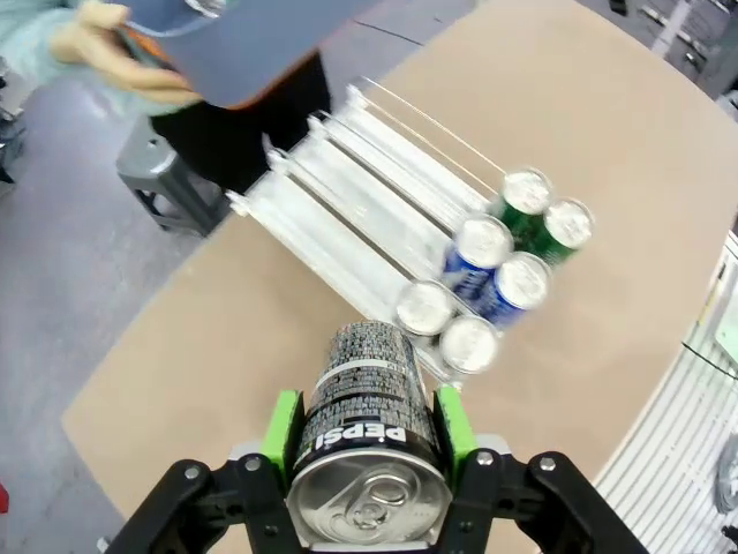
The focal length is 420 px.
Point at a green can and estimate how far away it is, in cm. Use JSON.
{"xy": [567, 227], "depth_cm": 36.3}
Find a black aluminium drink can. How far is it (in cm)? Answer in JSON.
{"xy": [370, 485], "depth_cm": 10.0}
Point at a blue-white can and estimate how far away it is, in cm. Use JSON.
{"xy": [482, 241], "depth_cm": 36.5}
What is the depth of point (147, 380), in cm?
49.6
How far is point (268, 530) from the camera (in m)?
0.079
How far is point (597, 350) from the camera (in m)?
0.465
